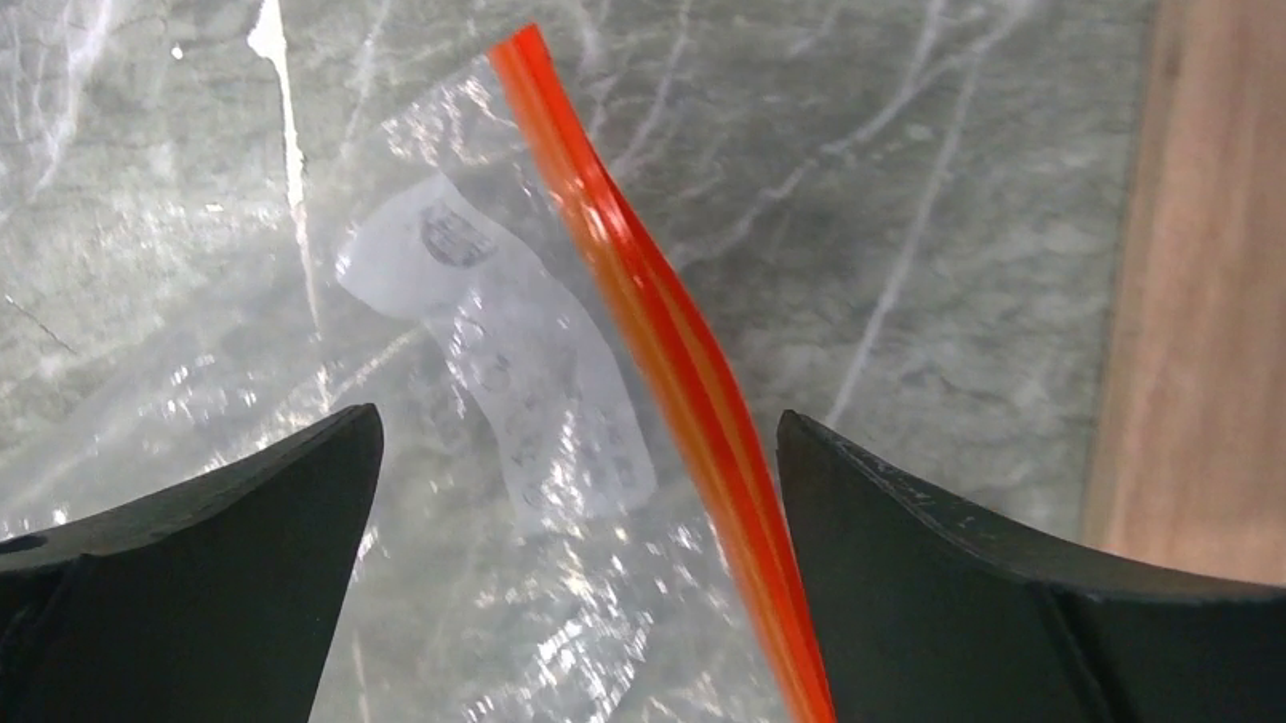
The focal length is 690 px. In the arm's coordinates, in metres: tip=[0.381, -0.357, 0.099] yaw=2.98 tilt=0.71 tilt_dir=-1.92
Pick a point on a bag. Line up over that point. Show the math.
Bag: at (474, 303)
Spot straight below the gripper: (549, 347)
Offset right in the image: about -0.025 m
Offset up in the image: about 0.015 m
Image right, in the arm's axes = (cos(yaw), sin(yaw)) = (cos(2.98), sin(2.98)) = (-0.987, 0.161)
Image up, in the arm's axes = (-sin(yaw), cos(yaw)) = (-0.161, -0.987)
Move = offset right * image right + offset up * image up = -0.025 * (-0.987, 0.161) + 0.015 * (-0.161, -0.987) = (0.022, -0.019) m
Target = tip + move = (0.381, -0.357) + (0.022, -0.019) = (0.403, -0.376) m
Distance to move = sqrt(0.022^2 + (-0.019)^2) = 0.029 m
Lined up before moving (within 0.02 m)? 0.029 >= 0.02, so no
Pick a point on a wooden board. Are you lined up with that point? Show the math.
Wooden board: at (1189, 450)
Spot straight below the gripper: (549, 347)
Offset right in the image: about 0.239 m
Offset up in the image: about -0.041 m
Image right, in the arm's axes = (cos(yaw), sin(yaw)) = (cos(2.98), sin(2.98)) = (-0.987, 0.161)
Image up, in the arm's axes = (-sin(yaw), cos(yaw)) = (-0.161, -0.987)
Move = offset right * image right + offset up * image up = 0.239 * (-0.987, 0.161) + (-0.041) * (-0.161, -0.987) = (-0.229, 0.079) m
Target = tip + move = (0.381, -0.357) + (-0.229, 0.079) = (0.152, -0.278) m
Distance to move = sqrt((-0.229)^2 + 0.079^2) = 0.242 m
Lined up (within 0.02 m)? 0.242 >= 0.02, so no
